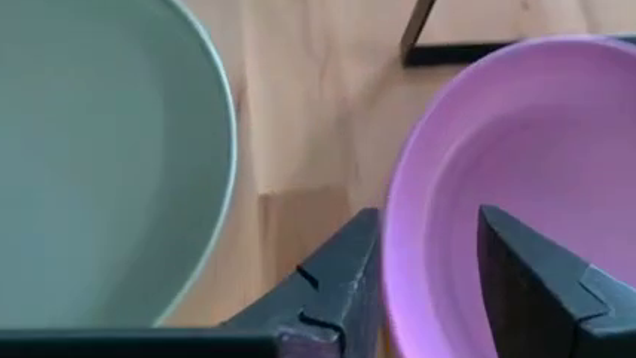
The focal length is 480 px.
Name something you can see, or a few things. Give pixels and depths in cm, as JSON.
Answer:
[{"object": "purple plate", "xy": [601, 204], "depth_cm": 21.3}, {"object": "sage green plate", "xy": [37, 129], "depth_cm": 20.7}]

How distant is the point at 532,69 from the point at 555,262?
15.5cm

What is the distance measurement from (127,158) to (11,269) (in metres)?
0.06

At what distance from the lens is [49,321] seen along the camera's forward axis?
7.53 inches

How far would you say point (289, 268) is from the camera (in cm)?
20.2

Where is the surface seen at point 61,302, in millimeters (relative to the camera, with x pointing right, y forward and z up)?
(-92, 193, -44)

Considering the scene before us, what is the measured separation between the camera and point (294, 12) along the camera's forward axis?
227mm

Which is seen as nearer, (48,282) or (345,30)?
(48,282)

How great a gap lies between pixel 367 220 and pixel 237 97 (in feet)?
0.45

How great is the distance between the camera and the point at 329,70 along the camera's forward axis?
22.2 cm

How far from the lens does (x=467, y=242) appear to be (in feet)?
0.67

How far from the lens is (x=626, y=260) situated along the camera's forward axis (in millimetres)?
208

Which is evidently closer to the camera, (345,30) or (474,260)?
(474,260)

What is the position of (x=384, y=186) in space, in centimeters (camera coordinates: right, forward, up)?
(2.9, 21.1, -0.3)

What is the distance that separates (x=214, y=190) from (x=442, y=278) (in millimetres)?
98

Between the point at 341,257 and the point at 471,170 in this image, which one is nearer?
the point at 341,257

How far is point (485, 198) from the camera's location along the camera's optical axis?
20.8 cm

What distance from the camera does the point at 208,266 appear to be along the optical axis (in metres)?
0.20
